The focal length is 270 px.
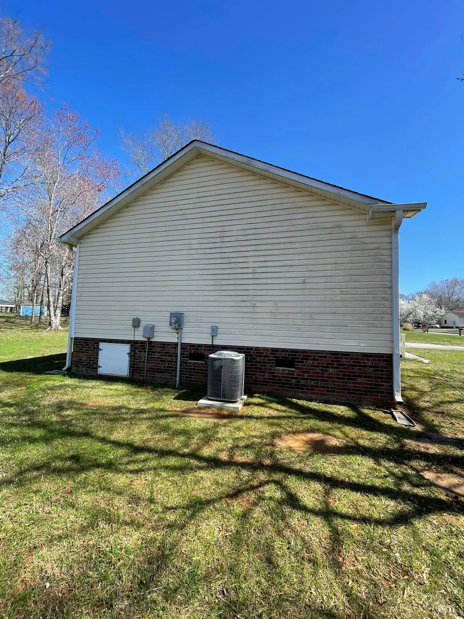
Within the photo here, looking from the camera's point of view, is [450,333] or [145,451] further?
[450,333]

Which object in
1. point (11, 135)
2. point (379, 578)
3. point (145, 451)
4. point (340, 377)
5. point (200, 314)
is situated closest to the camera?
point (379, 578)

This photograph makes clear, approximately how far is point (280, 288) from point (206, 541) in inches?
175

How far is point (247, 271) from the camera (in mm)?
5980

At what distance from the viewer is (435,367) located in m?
9.23

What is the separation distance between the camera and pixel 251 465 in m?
3.16

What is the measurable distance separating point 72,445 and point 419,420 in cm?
536

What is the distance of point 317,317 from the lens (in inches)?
216

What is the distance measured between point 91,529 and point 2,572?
54 centimetres

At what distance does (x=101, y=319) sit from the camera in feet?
23.7

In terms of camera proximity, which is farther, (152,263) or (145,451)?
(152,263)

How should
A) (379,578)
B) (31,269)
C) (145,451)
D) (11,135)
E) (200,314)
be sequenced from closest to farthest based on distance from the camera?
(379,578), (145,451), (200,314), (11,135), (31,269)

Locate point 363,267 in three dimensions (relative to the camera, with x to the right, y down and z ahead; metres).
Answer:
(2.53, -0.82, 5.25)

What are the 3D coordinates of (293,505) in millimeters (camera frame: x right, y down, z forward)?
(560, 1792, 2494)

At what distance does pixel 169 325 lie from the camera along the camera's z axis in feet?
21.5

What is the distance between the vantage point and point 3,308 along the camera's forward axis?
6806cm

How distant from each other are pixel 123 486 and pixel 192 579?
125 centimetres

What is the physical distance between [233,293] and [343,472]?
3.91m

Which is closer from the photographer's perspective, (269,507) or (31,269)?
(269,507)

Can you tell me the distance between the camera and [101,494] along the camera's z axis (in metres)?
2.58

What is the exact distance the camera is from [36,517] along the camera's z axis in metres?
2.26

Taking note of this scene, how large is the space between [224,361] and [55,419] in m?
2.86

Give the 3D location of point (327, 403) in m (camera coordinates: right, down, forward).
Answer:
(1.86, 1.84, 5.32)
